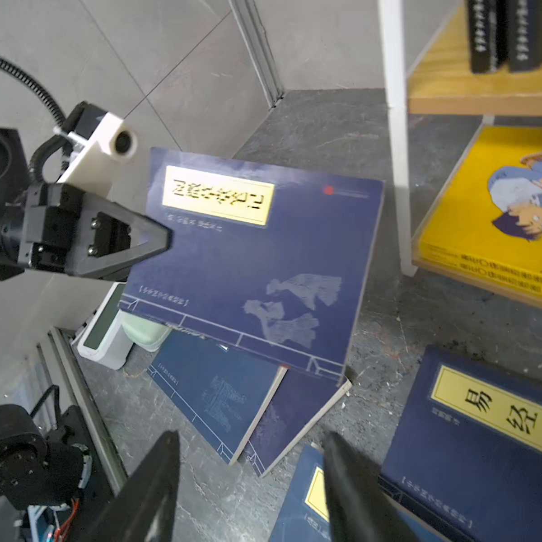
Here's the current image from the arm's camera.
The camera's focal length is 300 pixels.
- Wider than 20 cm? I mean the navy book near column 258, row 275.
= nope
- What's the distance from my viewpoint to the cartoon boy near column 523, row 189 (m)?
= 0.277
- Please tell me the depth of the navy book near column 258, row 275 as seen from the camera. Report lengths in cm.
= 22.0
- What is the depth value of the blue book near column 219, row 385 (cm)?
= 36.5
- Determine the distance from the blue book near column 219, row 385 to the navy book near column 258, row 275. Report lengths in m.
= 0.196
